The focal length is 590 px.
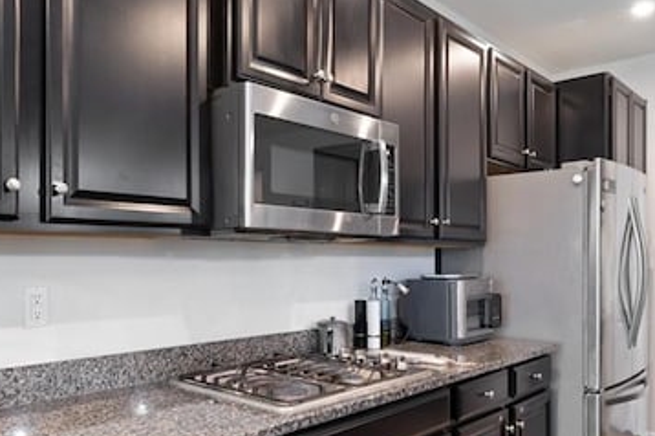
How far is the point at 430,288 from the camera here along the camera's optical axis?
2889mm

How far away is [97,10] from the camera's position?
1.42m

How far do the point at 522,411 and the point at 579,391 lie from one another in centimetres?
42

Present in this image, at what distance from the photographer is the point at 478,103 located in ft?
10.2

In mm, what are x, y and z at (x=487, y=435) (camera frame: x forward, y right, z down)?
(2351, 626, 863)

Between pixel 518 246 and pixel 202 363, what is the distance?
73.1 inches

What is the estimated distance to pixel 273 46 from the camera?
6.06 ft

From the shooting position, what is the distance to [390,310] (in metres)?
2.96

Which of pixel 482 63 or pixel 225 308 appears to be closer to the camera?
pixel 225 308

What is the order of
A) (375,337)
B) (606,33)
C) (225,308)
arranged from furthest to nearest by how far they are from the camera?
1. (606,33)
2. (375,337)
3. (225,308)

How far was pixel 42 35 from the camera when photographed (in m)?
1.31

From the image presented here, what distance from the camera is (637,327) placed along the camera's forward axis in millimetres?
3258

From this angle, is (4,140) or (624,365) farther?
(624,365)

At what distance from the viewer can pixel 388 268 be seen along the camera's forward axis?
3.11 meters

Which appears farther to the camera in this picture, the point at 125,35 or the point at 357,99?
the point at 357,99

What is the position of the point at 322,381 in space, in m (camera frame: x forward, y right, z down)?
(1.89, -0.02, 0.53)

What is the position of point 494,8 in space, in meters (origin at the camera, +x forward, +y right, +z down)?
(3.63, 0.94, -1.19)

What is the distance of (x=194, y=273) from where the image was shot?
204 centimetres

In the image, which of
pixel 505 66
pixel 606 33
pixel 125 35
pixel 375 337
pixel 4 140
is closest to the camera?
pixel 4 140

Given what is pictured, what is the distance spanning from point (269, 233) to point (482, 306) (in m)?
1.57

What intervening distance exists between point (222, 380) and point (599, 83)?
299 centimetres

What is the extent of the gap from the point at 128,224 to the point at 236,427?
0.58m

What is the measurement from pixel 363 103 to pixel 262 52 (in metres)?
0.53
